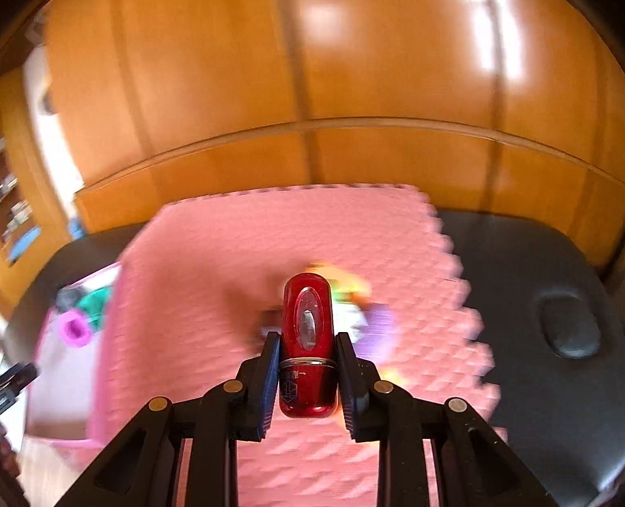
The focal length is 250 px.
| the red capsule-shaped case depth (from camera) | 10.6 cm. |
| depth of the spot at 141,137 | 44.8 cm. |
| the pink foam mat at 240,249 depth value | 36.2 cm. |
